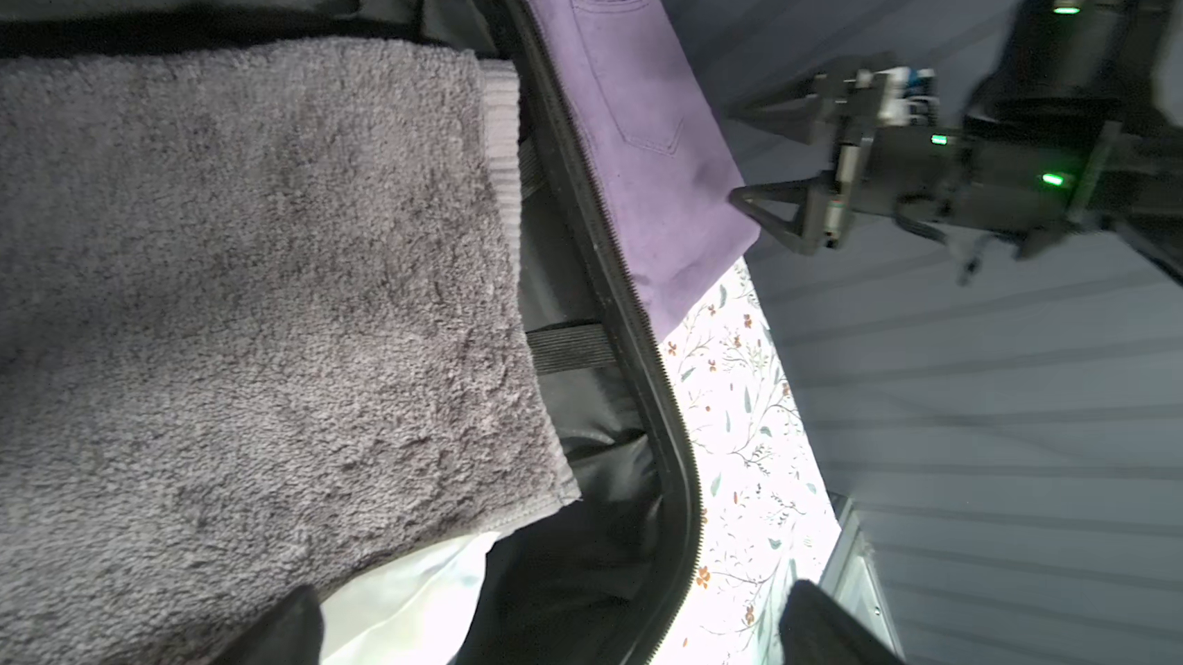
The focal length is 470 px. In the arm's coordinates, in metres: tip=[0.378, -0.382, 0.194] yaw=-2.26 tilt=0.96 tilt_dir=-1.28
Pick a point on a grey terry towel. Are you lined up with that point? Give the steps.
Grey terry towel: pixel (211, 383)
Going straight down, the gripper lands at: (360, 553)
Offset right in the image ≈ -0.056 m
Offset up in the image ≈ 0.056 m
Image right, in the arm's axes = (cos(yaw), sin(yaw)) = (cos(-2.26), sin(-2.26)) = (-0.636, -0.772)
Image up, in the arm's axes = (-sin(yaw), cos(yaw)) = (0.772, -0.636)
Move = offset right * image right + offset up * image up = -0.056 * (-0.636, -0.772) + 0.056 * (0.772, -0.636) = (0.079, 0.008) m
New position = tip + move = (0.378, -0.382) + (0.079, 0.008) = (0.457, -0.374) m
Length of the move = sqrt(0.079^2 + 0.008^2) = 0.079 m
Lined up (within 0.02 m)? 0.079 >= 0.02, so no
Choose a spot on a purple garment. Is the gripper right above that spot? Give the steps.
Purple garment: pixel (668, 175)
Going straight down, the gripper lands at: (360, 553)
Offset right in the image ≈ 0.256 m
Offset up in the image ≈ 0.278 m
Image right, in the arm's axes = (cos(yaw), sin(yaw)) = (cos(-2.26), sin(-2.26)) = (-0.636, -0.772)
Image up, in the arm's axes = (-sin(yaw), cos(yaw)) = (0.772, -0.636)
Move = offset right * image right + offset up * image up = 0.256 * (-0.636, -0.772) + 0.278 * (0.772, -0.636) = (0.052, -0.374) m
New position = tip + move = (0.378, -0.382) + (0.052, -0.374) = (0.430, -0.756) m
Length of the move = sqrt(0.052^2 + (-0.374)^2) = 0.378 m
Lined up (within 0.02 m)? 0.378 >= 0.02, so no
